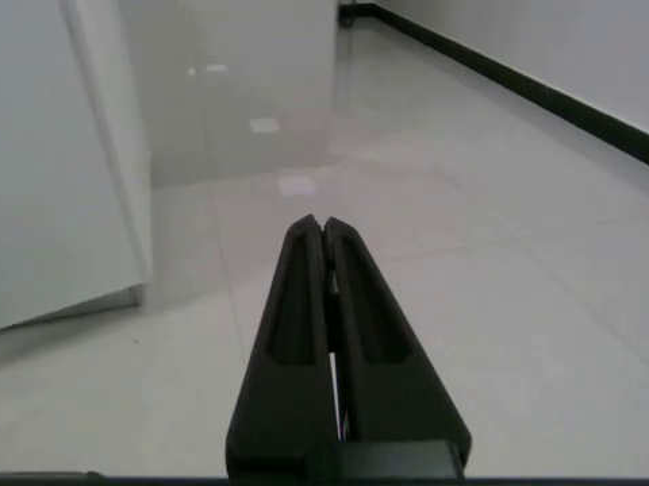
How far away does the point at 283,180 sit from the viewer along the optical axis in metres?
1.291

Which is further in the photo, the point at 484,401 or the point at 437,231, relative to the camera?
the point at 437,231

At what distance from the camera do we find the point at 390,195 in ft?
4.114

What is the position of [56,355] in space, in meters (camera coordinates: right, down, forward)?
(-0.524, 0.222, 0.828)

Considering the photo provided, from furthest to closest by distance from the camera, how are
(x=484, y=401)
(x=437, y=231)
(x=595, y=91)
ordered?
1. (x=595, y=91)
2. (x=437, y=231)
3. (x=484, y=401)

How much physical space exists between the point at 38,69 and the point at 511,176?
1.209 m

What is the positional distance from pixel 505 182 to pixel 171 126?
3.223 ft

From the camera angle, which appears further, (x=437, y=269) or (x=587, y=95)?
(x=587, y=95)

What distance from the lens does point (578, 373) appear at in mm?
861

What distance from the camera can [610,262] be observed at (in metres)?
1.086

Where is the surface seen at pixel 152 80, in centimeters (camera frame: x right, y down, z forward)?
(-46.9, -44.3, 117.7)

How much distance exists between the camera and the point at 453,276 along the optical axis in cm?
103.4

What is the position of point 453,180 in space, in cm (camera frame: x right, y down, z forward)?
(37.1, -18.0, 131.7)

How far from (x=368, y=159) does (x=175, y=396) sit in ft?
2.938

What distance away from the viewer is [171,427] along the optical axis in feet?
2.422

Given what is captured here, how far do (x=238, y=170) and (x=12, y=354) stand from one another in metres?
0.809

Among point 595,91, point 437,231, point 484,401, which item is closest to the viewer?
point 484,401

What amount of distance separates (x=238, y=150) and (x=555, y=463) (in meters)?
1.126

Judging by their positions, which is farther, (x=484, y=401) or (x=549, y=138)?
(x=549, y=138)

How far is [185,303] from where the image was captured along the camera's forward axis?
0.938 metres

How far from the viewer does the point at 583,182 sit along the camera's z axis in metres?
1.324

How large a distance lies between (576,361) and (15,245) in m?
1.053

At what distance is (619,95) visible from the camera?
1523 mm
